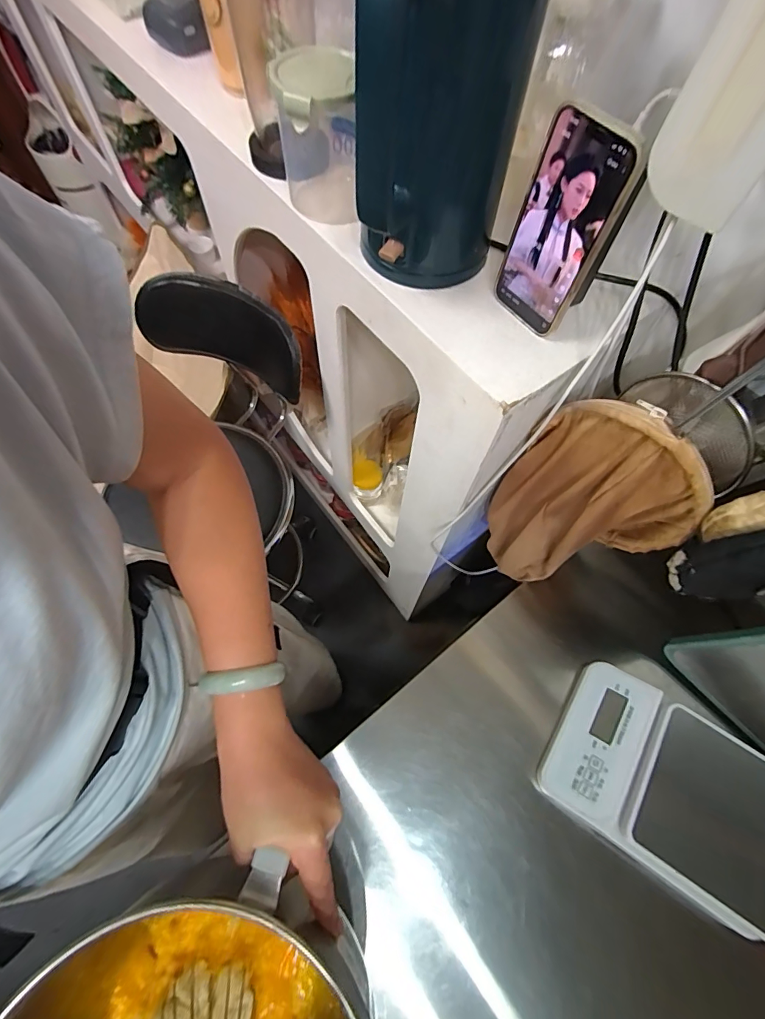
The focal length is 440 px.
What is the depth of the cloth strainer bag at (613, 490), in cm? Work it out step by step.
Edges: (489, 503), (713, 503)
Physical size across the view ≈ 25.1 cm
Size in the image = 713 − 489 = 224 px
Distance = focal length × physical size / size in the image = 440 × 25.1 / 224 = 49.3 cm
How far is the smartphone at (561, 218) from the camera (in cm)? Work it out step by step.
Edges: (613, 120), (518, 317)
Physical size across the view ≈ 18.9 cm
Size in the image = √((613 − 518)² + (317 − 120)²) = 219 px
Distance = focal length × physical size / size in the image = 440 × 18.9 / 219 = 38.0 cm
